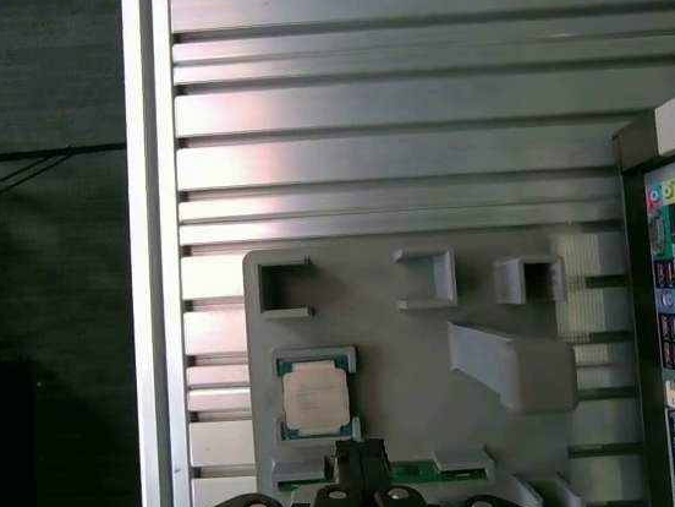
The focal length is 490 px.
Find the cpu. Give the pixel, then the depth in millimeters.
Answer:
(314, 397), 322 millimeters

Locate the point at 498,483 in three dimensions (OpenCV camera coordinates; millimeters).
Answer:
(112, 159, 332)

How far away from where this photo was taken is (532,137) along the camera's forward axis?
0.356 metres

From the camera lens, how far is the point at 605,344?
345 millimetres

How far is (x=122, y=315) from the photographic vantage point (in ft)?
3.872

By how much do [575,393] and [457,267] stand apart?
153 mm

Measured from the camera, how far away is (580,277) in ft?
1.144

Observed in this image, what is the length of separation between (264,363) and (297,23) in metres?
0.250

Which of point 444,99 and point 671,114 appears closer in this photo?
point 671,114

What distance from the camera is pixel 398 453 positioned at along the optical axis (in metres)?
0.333

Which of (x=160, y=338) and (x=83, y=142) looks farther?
(x=83, y=142)

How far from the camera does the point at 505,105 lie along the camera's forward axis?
35.8 cm

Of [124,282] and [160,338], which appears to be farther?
[124,282]

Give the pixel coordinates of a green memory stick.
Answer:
(416,470)

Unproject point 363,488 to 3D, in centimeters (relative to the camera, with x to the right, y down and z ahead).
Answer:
(0.7, 5.9, 12.1)

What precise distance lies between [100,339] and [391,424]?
1.049m

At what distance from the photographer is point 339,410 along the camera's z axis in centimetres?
32.1

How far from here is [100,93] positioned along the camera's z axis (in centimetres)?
124.7

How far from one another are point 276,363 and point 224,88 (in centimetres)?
20.5
